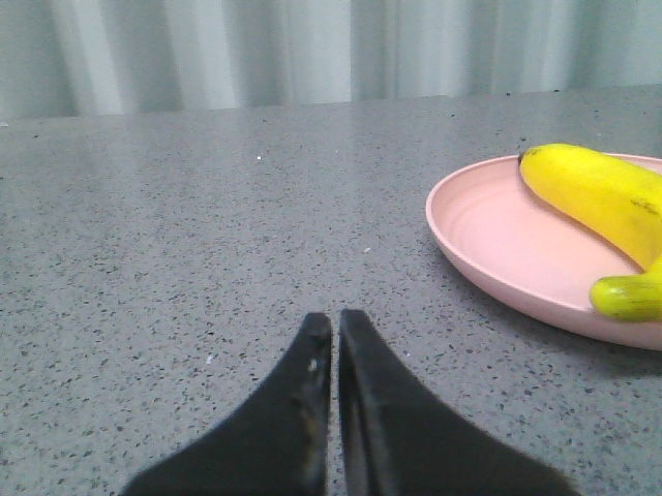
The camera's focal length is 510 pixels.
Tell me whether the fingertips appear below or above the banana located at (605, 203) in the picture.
below
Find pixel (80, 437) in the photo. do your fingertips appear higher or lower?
higher
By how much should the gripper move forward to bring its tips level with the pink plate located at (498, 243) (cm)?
18.3 cm
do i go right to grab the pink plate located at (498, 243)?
yes
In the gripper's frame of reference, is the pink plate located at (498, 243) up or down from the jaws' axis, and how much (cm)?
4.4 cm down
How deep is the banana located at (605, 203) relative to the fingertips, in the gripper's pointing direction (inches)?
6.5 in
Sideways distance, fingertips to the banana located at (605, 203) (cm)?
15.1 cm right
